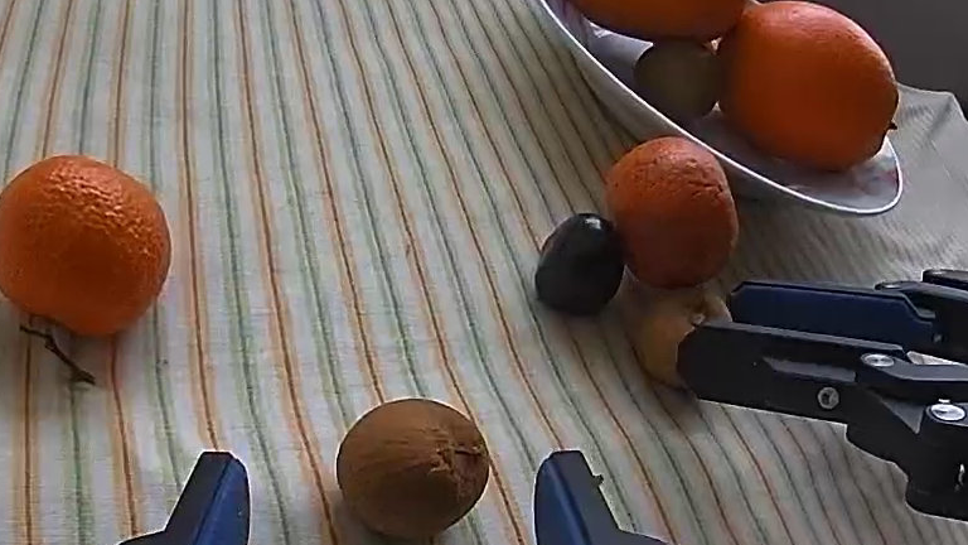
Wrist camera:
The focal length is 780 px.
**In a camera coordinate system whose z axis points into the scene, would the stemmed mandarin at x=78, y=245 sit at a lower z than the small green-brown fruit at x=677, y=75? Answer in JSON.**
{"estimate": "yes"}

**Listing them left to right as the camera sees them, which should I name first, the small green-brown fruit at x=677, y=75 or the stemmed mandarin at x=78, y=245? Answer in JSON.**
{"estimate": "the stemmed mandarin"}

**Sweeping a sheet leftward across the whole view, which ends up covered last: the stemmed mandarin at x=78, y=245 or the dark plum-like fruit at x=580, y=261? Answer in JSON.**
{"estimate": "the stemmed mandarin"}

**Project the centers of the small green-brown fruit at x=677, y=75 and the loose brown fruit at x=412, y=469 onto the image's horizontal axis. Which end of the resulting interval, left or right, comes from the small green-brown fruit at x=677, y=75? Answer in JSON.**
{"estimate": "right"}

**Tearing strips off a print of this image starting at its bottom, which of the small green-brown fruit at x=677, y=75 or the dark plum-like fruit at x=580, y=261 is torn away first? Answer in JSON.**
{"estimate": "the dark plum-like fruit"}

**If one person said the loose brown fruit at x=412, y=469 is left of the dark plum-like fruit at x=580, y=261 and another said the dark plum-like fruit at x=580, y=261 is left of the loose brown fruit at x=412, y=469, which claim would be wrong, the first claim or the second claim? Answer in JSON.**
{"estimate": "the second claim"}

